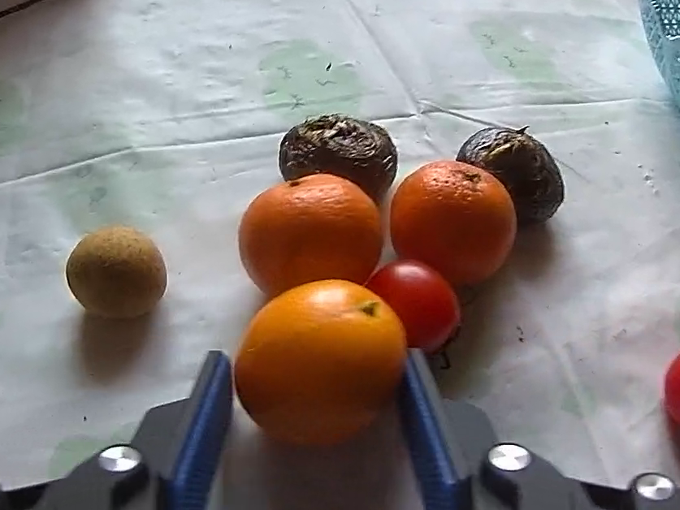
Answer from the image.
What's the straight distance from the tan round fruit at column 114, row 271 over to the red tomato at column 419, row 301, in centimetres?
approx. 8.1 cm
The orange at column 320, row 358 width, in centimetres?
approx. 4.0 cm
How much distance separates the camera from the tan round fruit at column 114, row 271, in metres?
approx. 0.127 m
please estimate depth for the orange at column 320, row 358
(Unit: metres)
approx. 0.101 m
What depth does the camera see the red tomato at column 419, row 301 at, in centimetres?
approx. 12.5 cm
